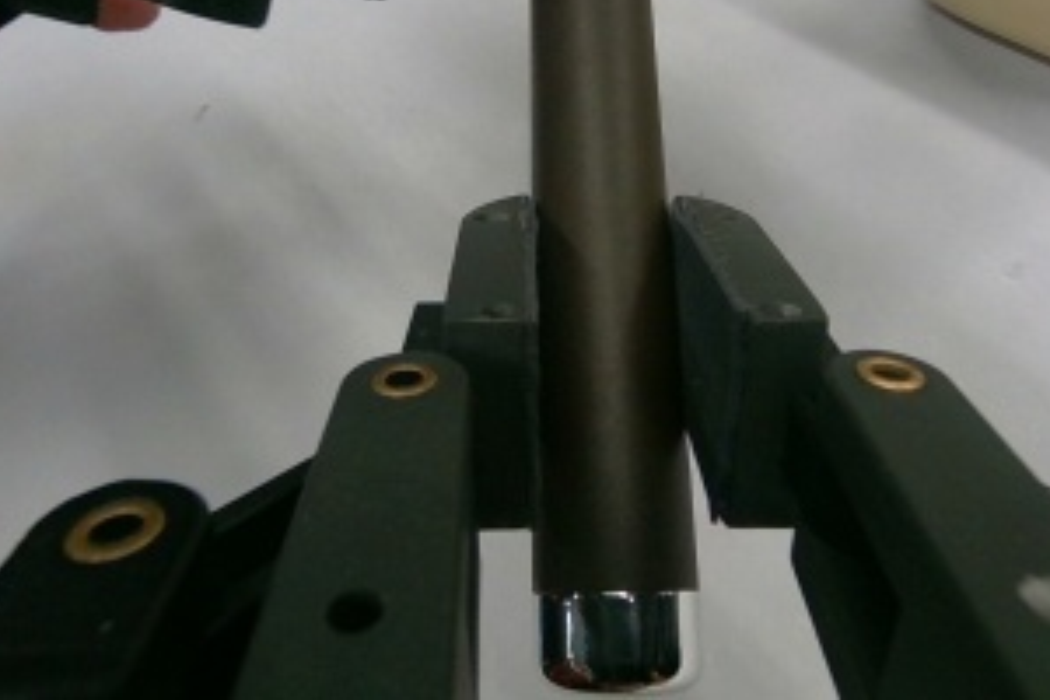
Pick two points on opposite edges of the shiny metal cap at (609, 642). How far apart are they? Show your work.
Physical span: about 1.6 cm
Opposite edges: (544, 642), (691, 642)
Apparent span = 691 - 544 = 147 px
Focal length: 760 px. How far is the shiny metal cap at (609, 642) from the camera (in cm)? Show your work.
Depth = focal length * physical span / apparent span = 760 * 1.6 / 147 = 8.3 cm
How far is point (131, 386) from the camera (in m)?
0.229
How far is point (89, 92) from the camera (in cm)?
31.6
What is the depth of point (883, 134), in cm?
21.4
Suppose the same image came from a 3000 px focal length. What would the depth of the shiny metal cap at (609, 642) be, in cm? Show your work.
Depth = focal length * physical span / apparent span = 3000 * 1.6 / 147 = 32.7 cm
